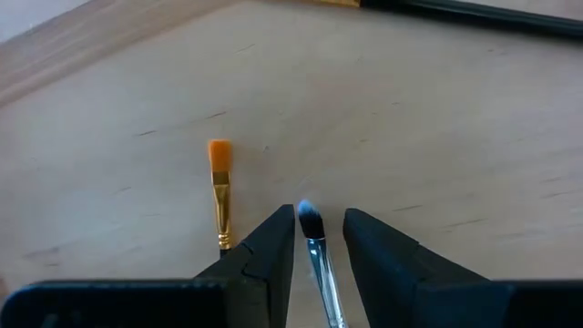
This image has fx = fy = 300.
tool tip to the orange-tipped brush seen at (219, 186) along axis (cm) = 0.6
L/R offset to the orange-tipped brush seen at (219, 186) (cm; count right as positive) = -3.8
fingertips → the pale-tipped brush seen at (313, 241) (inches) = 0.4
